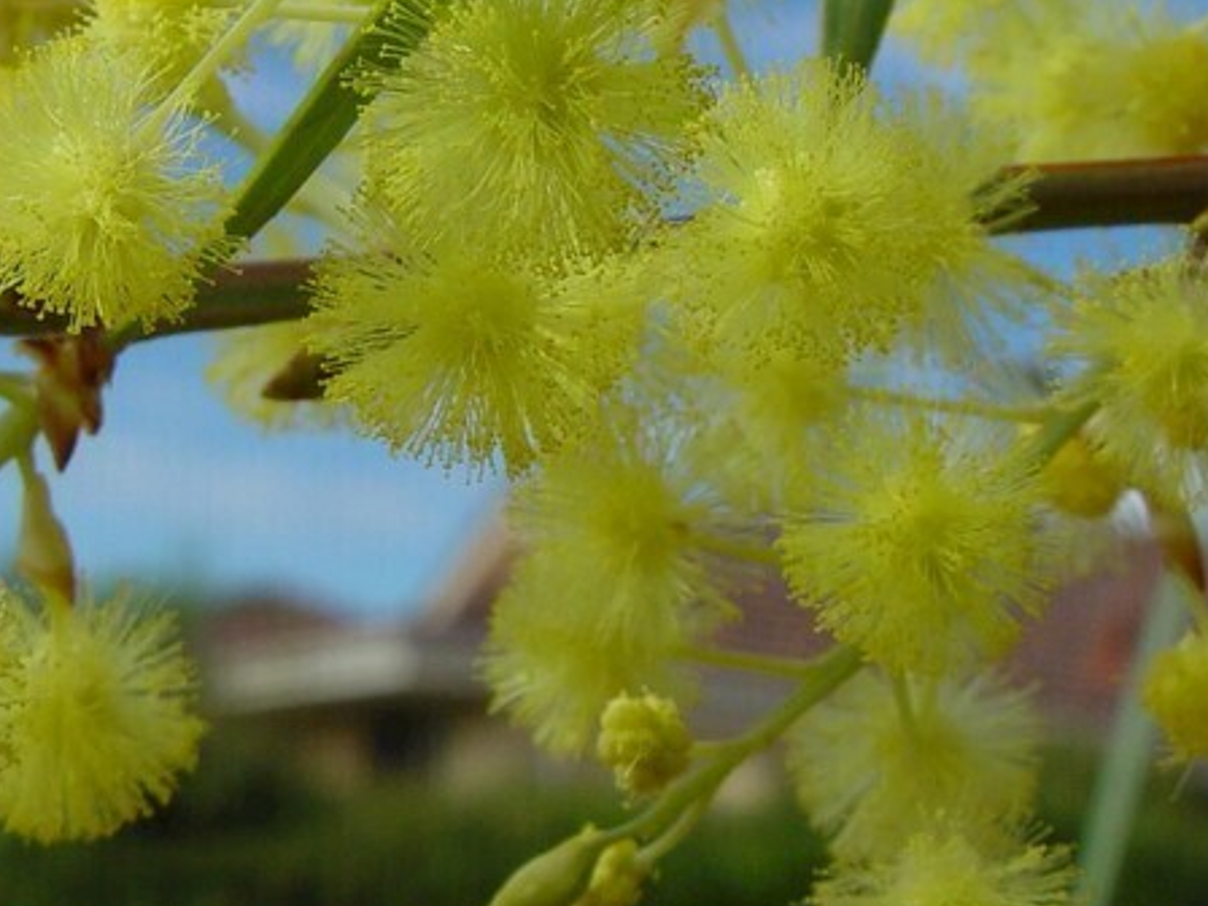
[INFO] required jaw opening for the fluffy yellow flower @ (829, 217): 14 millimeters
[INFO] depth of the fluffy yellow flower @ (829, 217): 157 millimeters
